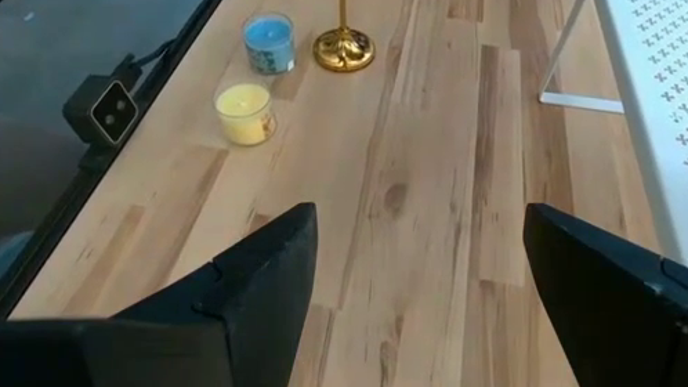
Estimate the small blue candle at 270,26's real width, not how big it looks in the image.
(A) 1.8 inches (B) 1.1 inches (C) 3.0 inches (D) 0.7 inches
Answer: A
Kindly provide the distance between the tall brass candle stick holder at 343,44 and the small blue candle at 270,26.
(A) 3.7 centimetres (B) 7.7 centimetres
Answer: B
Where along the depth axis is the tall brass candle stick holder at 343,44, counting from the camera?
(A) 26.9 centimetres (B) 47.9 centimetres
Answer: B
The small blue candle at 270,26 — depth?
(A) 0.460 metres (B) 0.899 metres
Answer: A
